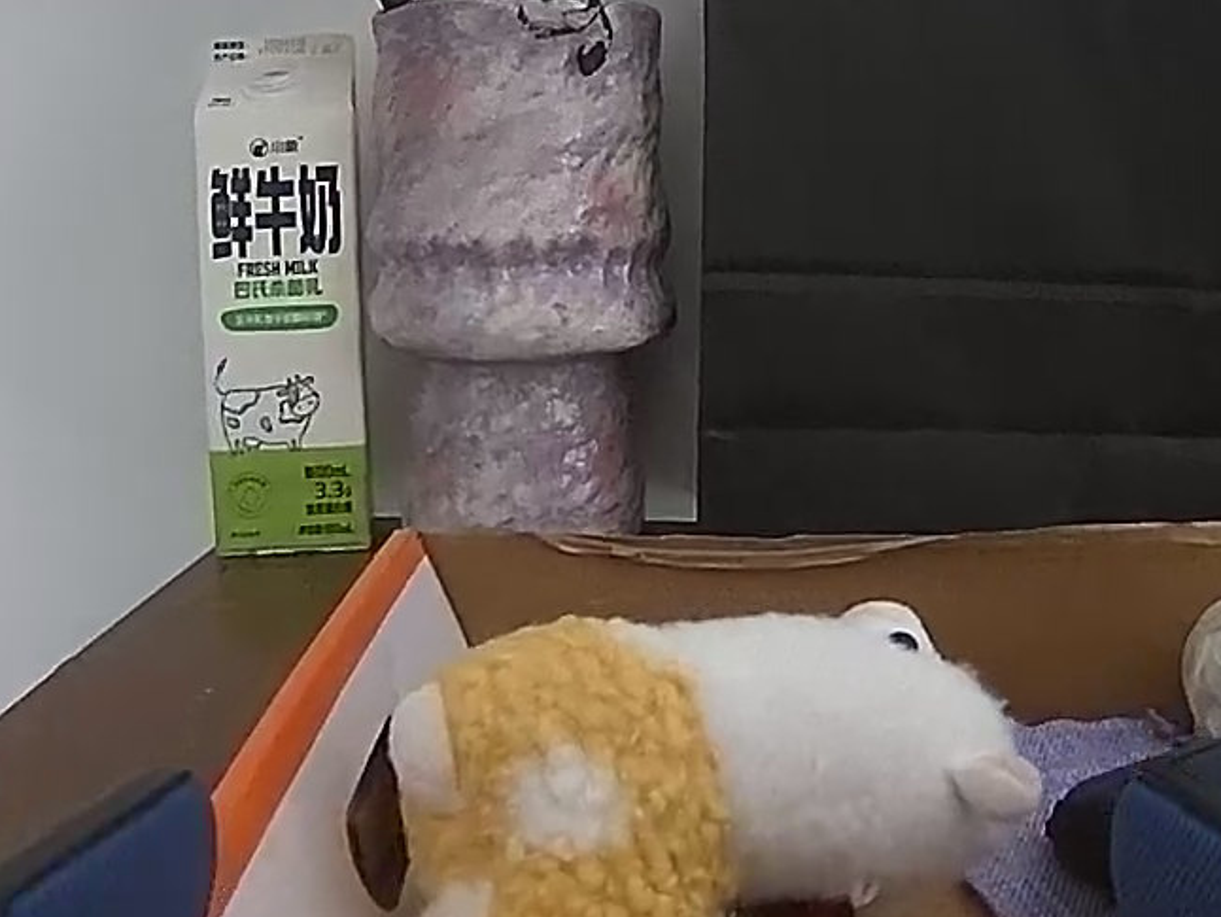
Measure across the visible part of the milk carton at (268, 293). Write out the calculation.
Physical size ≈ 7.2 cm
Edge pixels: (201, 296), (360, 290)
Size in pixels = √((360 − 201)² + (296 − 290)²) = 159 px
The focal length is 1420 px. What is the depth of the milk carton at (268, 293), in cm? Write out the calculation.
Depth = focal length × physical size ÷ size in pixels = 1420 × 7.2 ÷ 159 = 64.3 cm
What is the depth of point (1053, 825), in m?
0.332
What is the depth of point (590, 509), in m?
0.616
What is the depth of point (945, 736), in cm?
25.5
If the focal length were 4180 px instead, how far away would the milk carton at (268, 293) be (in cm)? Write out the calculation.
Depth = focal length × physical size ÷ size in pixels = 4180 × 7.2 ÷ 159 = 189.3 cm
